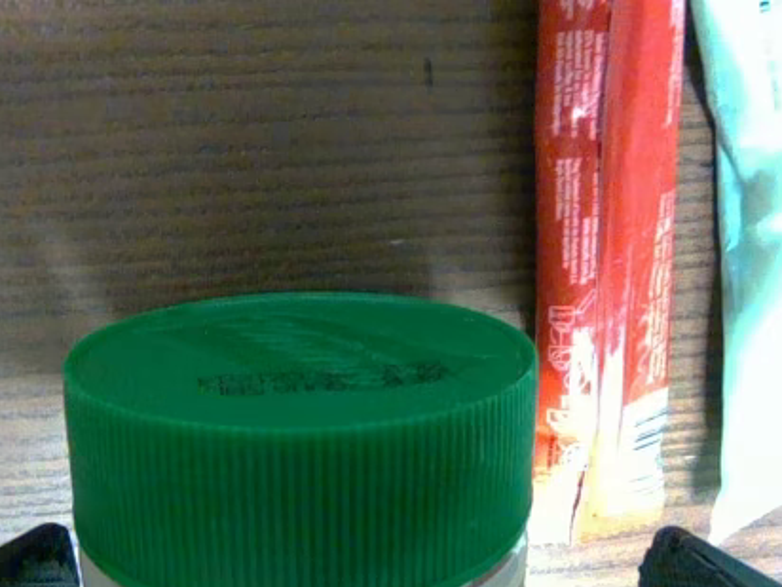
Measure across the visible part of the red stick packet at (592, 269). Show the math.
True size ~ 2.5 cm
Endpoints: (539, 267), (671, 273)
Apparent size = sqrt((671 - 539)**2 + (273 - 267)**2) = 132 px
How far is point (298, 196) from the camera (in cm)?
11.6
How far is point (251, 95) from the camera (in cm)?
11.0
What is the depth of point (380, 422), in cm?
6.4
